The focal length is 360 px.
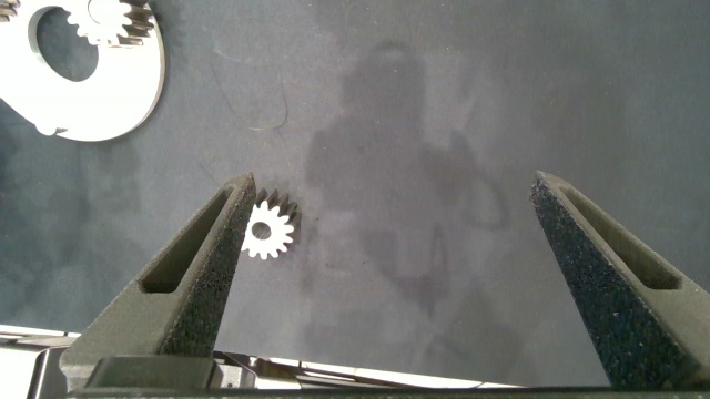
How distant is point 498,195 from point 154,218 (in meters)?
0.293

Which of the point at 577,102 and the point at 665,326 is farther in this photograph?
the point at 577,102

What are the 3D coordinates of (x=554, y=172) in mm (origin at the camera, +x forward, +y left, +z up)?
(283, -153, 22)

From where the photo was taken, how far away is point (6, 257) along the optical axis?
1.098 feet

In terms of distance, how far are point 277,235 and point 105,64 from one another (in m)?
0.178

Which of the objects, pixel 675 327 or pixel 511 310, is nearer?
pixel 675 327

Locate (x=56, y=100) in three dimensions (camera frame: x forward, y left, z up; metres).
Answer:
(0.275, 0.234, 0.077)

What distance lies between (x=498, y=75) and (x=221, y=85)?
20.6 cm

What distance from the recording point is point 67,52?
268 millimetres

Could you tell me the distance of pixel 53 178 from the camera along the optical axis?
1.000 ft

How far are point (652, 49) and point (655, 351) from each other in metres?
0.268

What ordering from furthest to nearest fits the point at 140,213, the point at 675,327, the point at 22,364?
1. the point at 22,364
2. the point at 140,213
3. the point at 675,327

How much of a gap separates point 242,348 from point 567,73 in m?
0.372

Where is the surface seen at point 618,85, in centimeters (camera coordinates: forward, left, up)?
(25.9, -18.7, 8.3)

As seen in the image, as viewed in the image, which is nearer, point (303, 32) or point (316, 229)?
point (303, 32)

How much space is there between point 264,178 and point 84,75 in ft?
0.508

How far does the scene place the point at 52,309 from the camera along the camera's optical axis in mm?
353

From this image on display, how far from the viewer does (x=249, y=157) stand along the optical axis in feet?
0.952

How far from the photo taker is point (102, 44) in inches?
9.15

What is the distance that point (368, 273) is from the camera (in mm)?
321

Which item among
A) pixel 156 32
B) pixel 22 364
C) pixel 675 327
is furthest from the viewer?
pixel 22 364

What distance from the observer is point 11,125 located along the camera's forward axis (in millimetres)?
290

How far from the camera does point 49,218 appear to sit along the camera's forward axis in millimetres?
318
